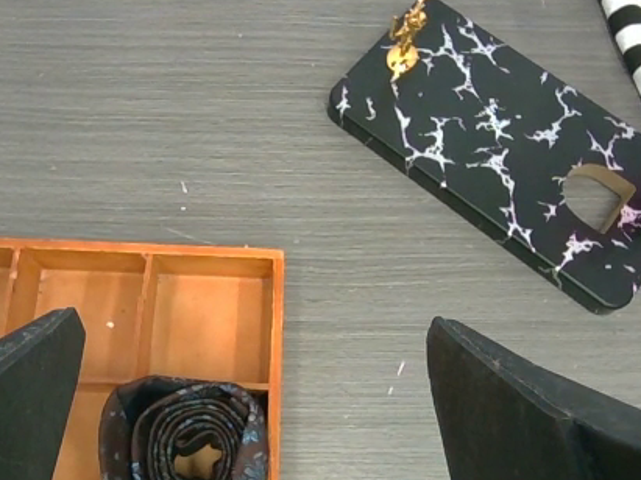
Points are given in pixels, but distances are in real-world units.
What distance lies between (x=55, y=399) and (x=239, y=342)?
290mm

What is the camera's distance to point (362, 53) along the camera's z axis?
0.51 meters

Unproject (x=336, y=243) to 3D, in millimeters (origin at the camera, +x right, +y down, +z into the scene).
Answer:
(11, 3, 451)

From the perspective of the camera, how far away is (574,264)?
1.460ft

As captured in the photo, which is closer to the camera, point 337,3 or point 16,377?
point 16,377

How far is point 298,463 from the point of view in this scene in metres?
0.39

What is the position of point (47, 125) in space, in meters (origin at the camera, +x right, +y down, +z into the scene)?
(-0.212, -0.089, 0.459)

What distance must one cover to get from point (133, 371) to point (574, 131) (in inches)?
14.48

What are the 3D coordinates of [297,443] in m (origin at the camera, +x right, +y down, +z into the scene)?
(-0.016, 0.134, 0.398)

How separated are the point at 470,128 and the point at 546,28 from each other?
0.14 meters

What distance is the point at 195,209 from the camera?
0.45 meters

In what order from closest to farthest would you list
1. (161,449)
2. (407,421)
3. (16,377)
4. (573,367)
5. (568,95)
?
(16,377) → (161,449) → (407,421) → (573,367) → (568,95)

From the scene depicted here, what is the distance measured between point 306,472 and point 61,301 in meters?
0.20

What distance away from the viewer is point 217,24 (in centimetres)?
50.8

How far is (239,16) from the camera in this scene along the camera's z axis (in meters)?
0.51

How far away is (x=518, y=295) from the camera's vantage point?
17.80 inches

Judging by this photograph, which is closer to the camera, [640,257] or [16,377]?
[16,377]

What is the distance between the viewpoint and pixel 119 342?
403 mm

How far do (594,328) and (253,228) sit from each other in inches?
9.99

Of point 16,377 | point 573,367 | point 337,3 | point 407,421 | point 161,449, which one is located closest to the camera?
point 16,377

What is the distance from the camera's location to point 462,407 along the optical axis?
126mm

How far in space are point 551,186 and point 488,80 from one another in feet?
0.32

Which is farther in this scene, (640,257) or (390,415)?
(640,257)
